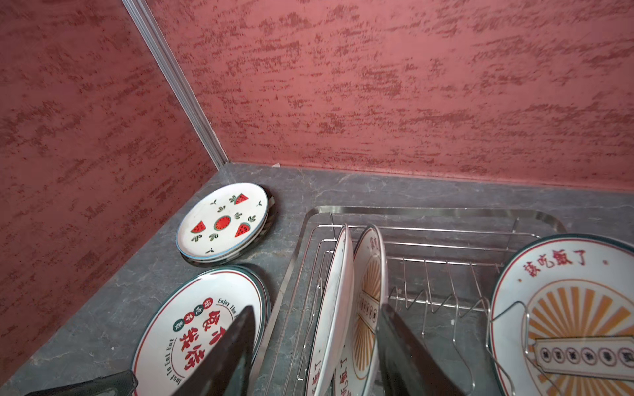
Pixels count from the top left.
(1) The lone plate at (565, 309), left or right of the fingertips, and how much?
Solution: It comes to 24.1 centimetres right.
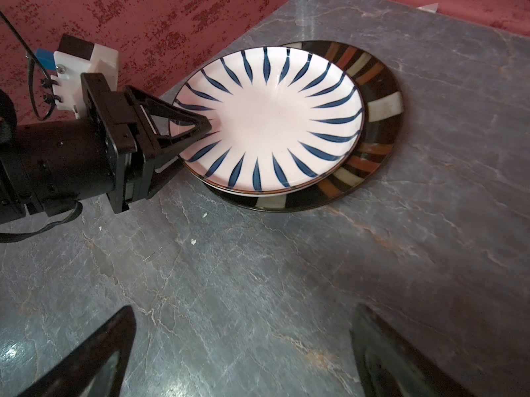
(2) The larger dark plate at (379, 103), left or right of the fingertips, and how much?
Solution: It comes to 14.1 centimetres right.
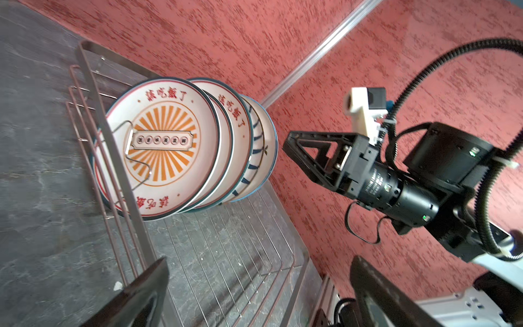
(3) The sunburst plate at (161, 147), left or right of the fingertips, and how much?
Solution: It comes to 12.9 centimetres left.
